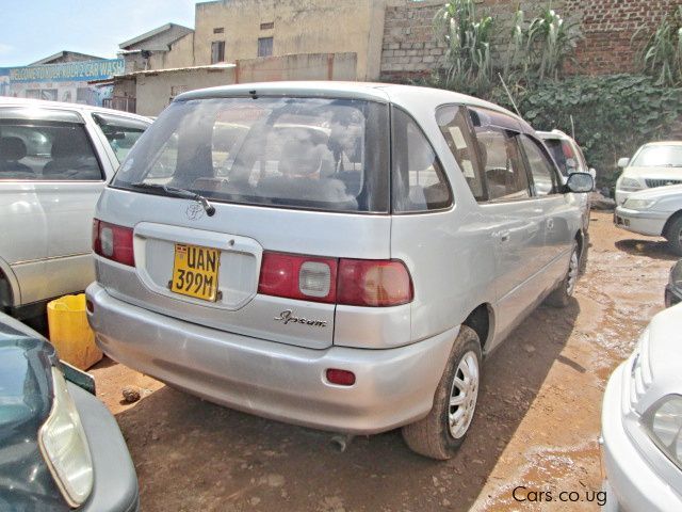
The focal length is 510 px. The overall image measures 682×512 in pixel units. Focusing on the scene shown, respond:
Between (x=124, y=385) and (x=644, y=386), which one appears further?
(x=124, y=385)

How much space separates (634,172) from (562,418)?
7540mm

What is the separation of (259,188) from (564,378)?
103 inches

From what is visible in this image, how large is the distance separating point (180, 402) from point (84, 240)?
1.37m

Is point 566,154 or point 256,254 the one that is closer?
point 256,254

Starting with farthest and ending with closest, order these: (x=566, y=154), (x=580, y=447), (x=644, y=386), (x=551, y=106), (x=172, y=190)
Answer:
1. (x=551, y=106)
2. (x=566, y=154)
3. (x=580, y=447)
4. (x=172, y=190)
5. (x=644, y=386)

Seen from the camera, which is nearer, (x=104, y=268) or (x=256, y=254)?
(x=256, y=254)

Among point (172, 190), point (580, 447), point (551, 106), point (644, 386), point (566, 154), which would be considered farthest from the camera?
point (551, 106)

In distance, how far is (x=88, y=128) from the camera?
3689mm

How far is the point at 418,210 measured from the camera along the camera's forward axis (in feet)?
6.68

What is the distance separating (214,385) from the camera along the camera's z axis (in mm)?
2086

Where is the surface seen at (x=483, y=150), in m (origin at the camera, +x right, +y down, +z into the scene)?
(0.77, -0.57, 2.77)

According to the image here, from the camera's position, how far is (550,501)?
2.28 metres

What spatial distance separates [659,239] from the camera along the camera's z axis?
859 centimetres

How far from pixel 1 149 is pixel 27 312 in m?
1.04

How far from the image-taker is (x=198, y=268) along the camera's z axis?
206 centimetres

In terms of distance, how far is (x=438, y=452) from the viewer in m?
2.37

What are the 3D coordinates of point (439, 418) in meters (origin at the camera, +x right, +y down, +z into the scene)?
(0.44, 0.73, 2.27)

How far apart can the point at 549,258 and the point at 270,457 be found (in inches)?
95.9

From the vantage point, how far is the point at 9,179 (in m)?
3.13

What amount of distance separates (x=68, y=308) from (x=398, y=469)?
2273 mm

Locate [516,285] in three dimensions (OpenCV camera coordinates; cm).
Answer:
(104, 17, 301)

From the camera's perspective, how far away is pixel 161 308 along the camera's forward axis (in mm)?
2193
